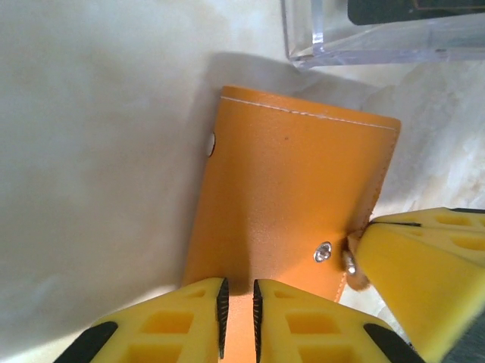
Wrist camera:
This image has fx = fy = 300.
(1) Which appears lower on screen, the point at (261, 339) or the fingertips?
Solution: The point at (261, 339).
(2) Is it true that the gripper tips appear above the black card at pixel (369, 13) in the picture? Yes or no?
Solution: No.
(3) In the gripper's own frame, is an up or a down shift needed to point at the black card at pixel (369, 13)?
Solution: Up.
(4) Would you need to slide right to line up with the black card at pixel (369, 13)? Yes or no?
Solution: Yes.
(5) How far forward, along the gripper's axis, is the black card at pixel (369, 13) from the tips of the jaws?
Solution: Approx. 27 millimetres.
